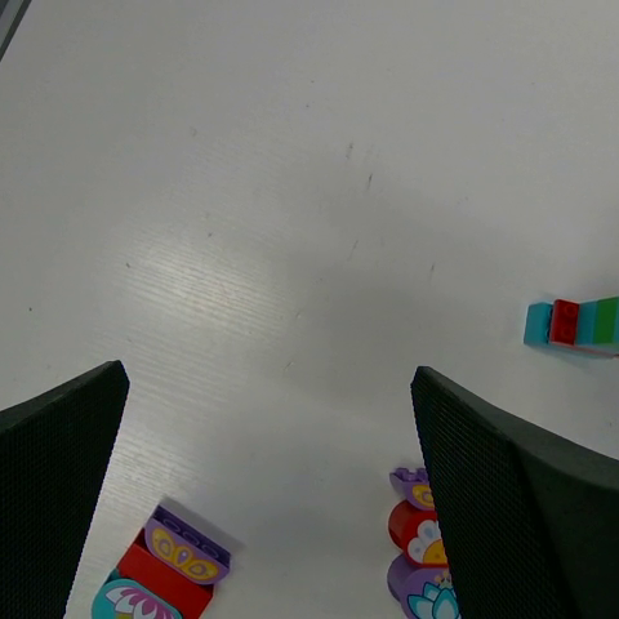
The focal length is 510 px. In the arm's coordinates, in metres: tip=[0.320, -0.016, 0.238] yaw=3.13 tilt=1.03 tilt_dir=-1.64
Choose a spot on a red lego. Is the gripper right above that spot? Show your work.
Red lego: at (138, 566)
Going straight down, the gripper lands at: (249, 382)
Offset right in the picture ≈ -0.070 m
Offset up in the picture ≈ -0.121 m
Picture right, in the arm's axes = (cos(yaw), sin(yaw)) = (cos(3.13), sin(3.13)) = (-1.000, 0.012)
Picture up, in the arm's axes = (-sin(yaw), cos(yaw)) = (-0.012, -1.000)
Move = offset right × picture right + offset up × picture up = -0.070 × (-1.000, 0.012) + (-0.121) × (-0.012, -1.000) = (0.071, 0.120) m
Target = tip + move = (0.320, -0.016) + (0.071, 0.120) = (0.391, 0.104) m
Length of the move = √(0.071² + 0.120²) = 0.139 m
Lined up (within 0.02 m)? 0.139 ≥ 0.02, so no
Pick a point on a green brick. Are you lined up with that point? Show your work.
Green brick: at (608, 306)
Going straight down, the gripper lands at: (249, 382)
Offset right in the picture ≈ 0.237 m
Offset up in the picture ≈ 0.054 m
Picture right, in the arm's axes = (cos(yaw), sin(yaw)) = (cos(3.13), sin(3.13)) = (-1.000, 0.012)
Picture up, in the arm's axes = (-sin(yaw), cos(yaw)) = (-0.012, -1.000)
Move = offset right × picture right + offset up × picture up = 0.237 × (-1.000, 0.012) + 0.054 × (-0.012, -1.000) = (-0.238, -0.051) m
Target = tip + move = (0.320, -0.016) + (-0.238, -0.051) = (0.082, -0.067) m
Length of the move = √((-0.238)² + (-0.051)²) = 0.243 m
Lined up (within 0.02 m)? 0.243 ≥ 0.02, so no
